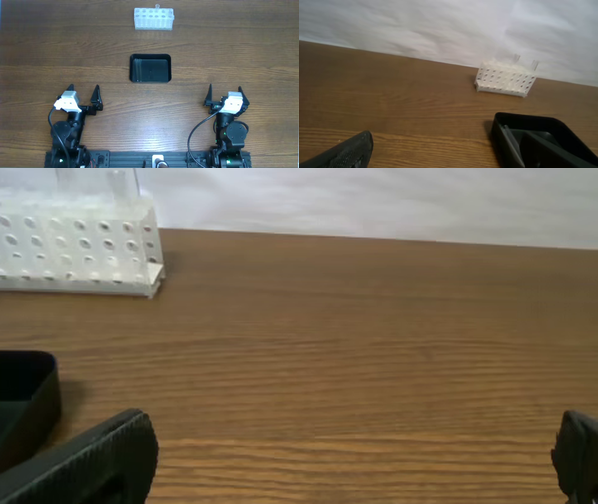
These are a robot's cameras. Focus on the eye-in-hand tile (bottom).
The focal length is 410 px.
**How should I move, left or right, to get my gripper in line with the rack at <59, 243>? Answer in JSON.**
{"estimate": "left"}

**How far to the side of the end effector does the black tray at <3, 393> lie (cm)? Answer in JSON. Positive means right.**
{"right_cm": -26.8}

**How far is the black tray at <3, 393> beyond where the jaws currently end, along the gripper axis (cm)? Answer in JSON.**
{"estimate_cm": 13.1}

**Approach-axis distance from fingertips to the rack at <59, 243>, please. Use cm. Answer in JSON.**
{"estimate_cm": 28.5}

